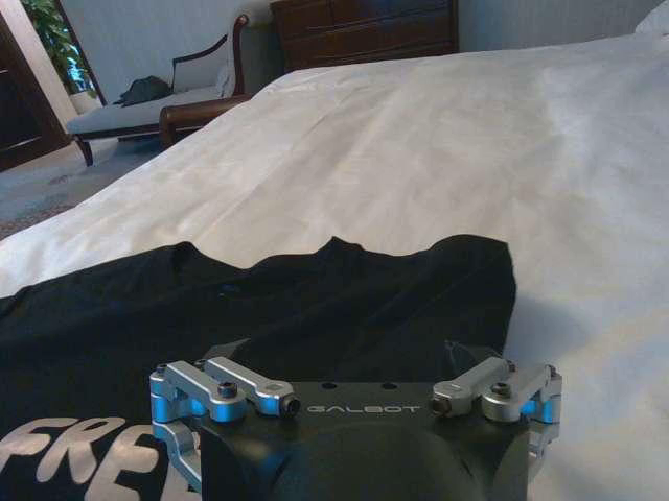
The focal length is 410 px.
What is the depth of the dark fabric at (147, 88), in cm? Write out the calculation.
Physical size ≈ 39.1 cm
Edge pixels: (122, 95), (167, 84)
Apparent size = √((167 - 122)² + (95 - 84)²) = 46 px
Distance = focal length × physical size / apparent size = 410 × 39.1 / 46 = 348.5 cm
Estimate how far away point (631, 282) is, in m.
0.289
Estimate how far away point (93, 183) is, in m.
2.970
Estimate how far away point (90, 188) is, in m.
2.848
